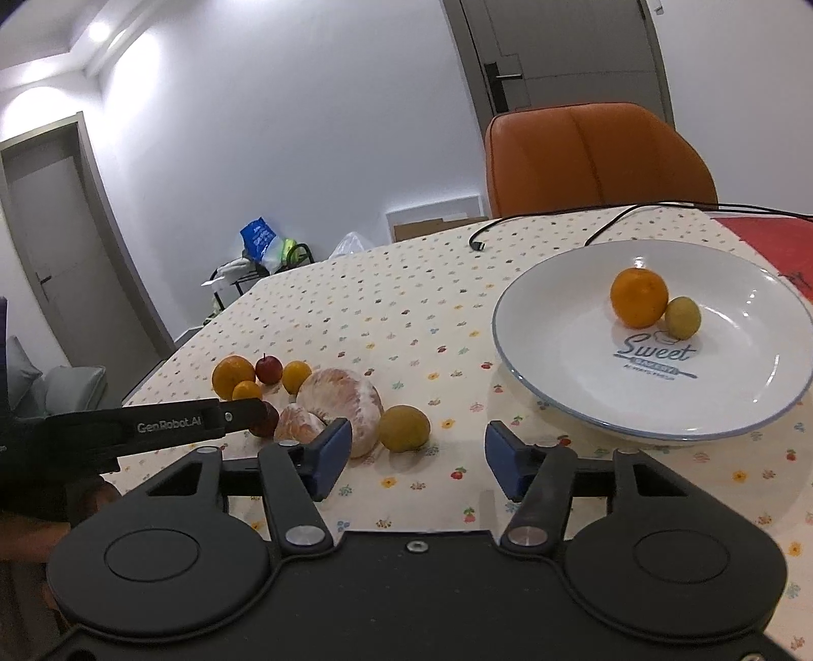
Query: To grab the yellow-green round fruit seen at column 405, row 427 from the side while staying clear of the orange seen at column 639, row 295, approach from its left or right side, camera's view?
Result: left
Query: To slide the orange seen at column 639, row 295 away from the yellow-green round fruit seen at column 405, row 427, which way should I push it, right or left, from the camera's view?
Result: right
